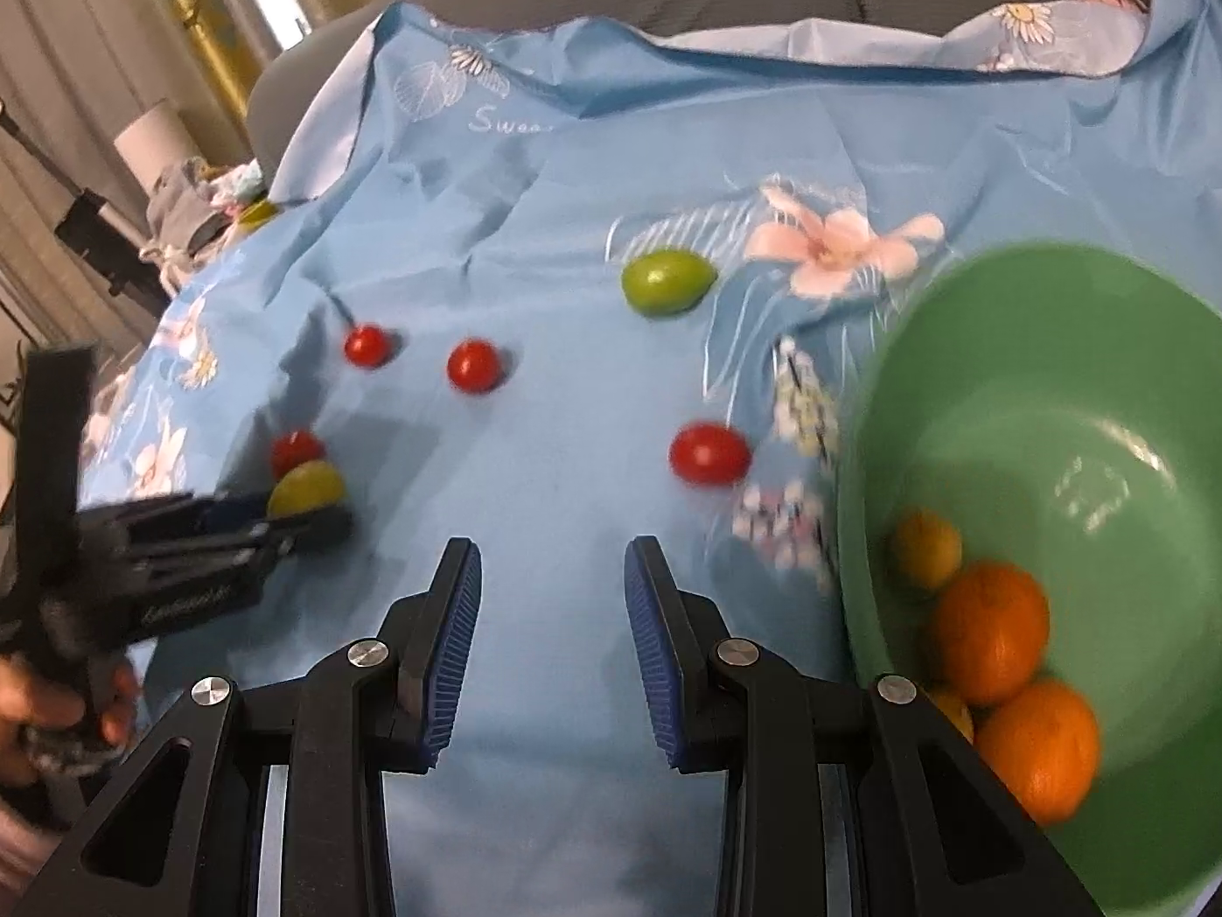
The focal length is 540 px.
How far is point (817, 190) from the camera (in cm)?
27.5
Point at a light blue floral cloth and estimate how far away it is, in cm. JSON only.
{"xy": [474, 185], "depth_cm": 37.8}
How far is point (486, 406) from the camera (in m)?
0.27
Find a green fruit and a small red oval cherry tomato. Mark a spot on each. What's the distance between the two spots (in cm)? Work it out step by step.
Green fruit: pixel (669, 280), depth ≈ 25.1 cm
Small red oval cherry tomato: pixel (708, 454), depth ≈ 19.2 cm
Offset across the image ≈ 7.9 cm
Depth offset = 25.1 - 19.2 = 5.9 cm
Straight-line distance = √(offset across the image² + depth offset²) = √(7.9² + 5.9²) = 9.9 cm
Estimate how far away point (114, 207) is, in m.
0.95
